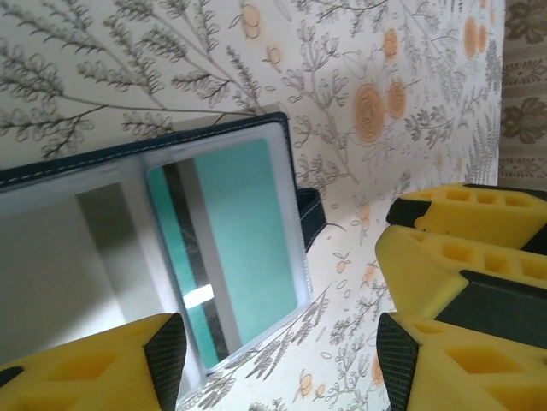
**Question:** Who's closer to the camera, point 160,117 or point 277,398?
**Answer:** Point 160,117.

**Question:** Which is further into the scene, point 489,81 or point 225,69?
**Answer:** Point 489,81.

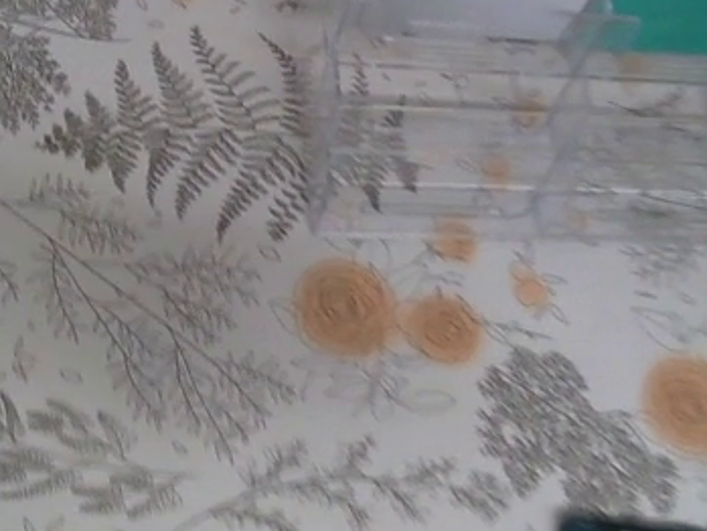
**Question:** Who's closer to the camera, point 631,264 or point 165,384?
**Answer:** Point 165,384.

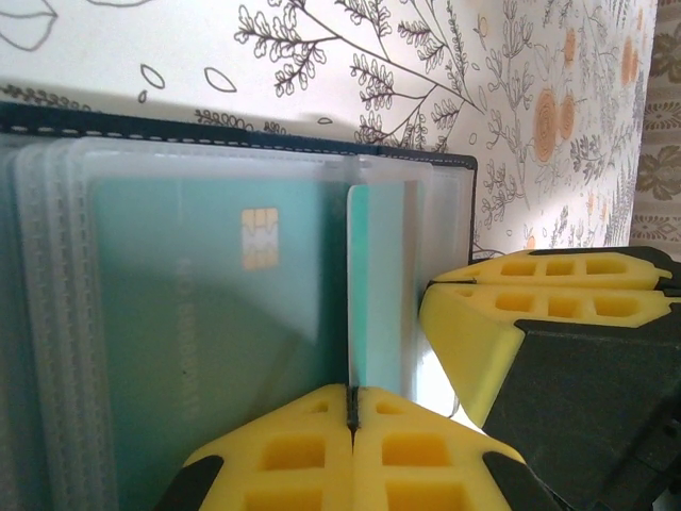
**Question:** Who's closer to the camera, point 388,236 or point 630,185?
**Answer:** Point 388,236.

